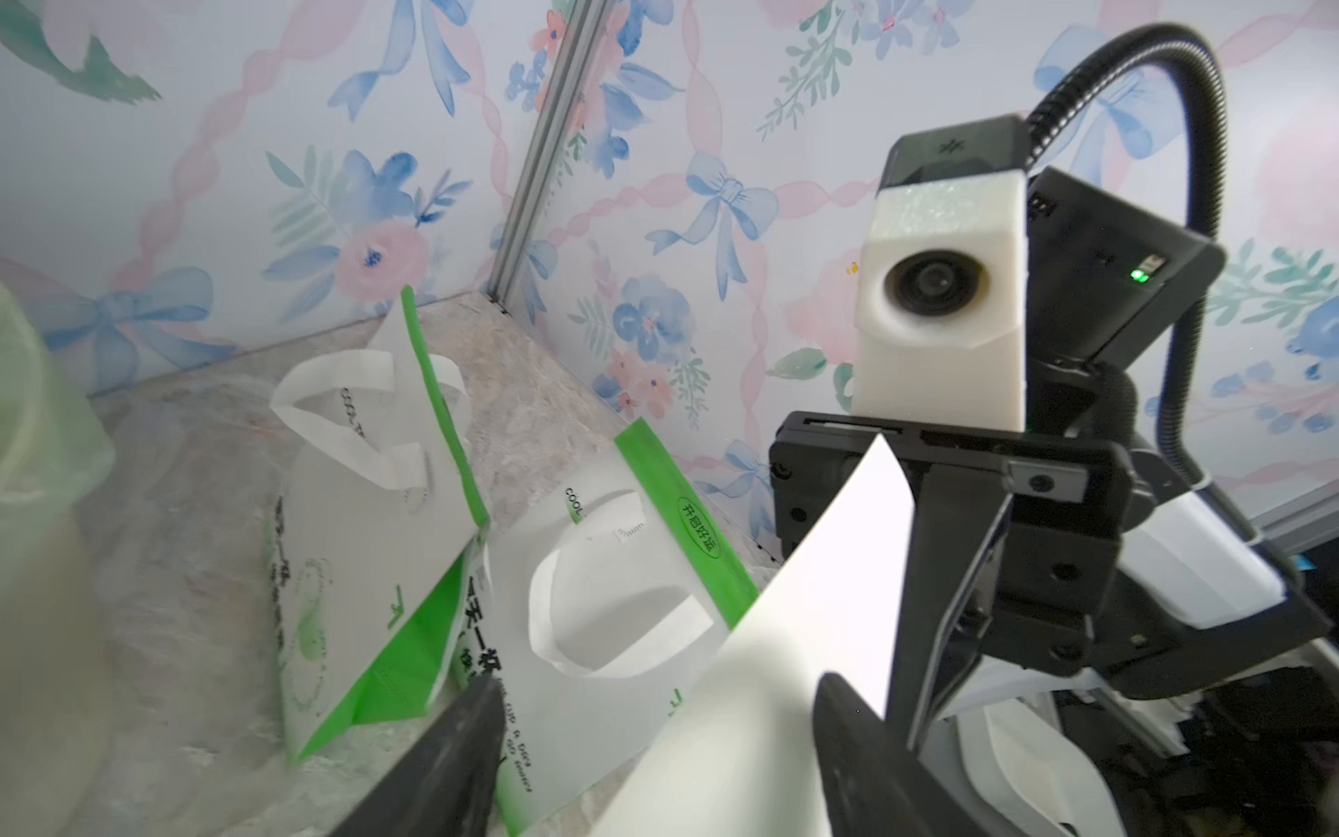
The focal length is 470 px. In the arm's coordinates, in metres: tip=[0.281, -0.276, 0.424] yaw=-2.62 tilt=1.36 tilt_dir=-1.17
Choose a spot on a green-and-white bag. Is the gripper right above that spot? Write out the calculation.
Green-and-white bag: at (379, 513)
Going straight down, the gripper lands at: (660, 691)
Gap right in the image ≈ -0.095 m
Gap up in the image ≈ 0.155 m
Image right, in the arm's axes = (cos(yaw), sin(yaw)) = (cos(-2.62), sin(-2.62)) = (-0.867, -0.498)
Image up, in the arm's axes = (-sin(yaw), cos(yaw)) = (0.498, -0.867)
Move = gap right · image right + gap up · image up = -0.095 · (-0.867, -0.498) + 0.155 · (0.498, -0.867) = (0.160, -0.087) m
New position = tip + move = (0.281, -0.276) + (0.160, -0.087) = (0.441, -0.363) m
Length of the move = √(0.160² + (-0.087)²) = 0.182 m
Lined up (within 0.02 m)? 0.182 ≥ 0.02, so no
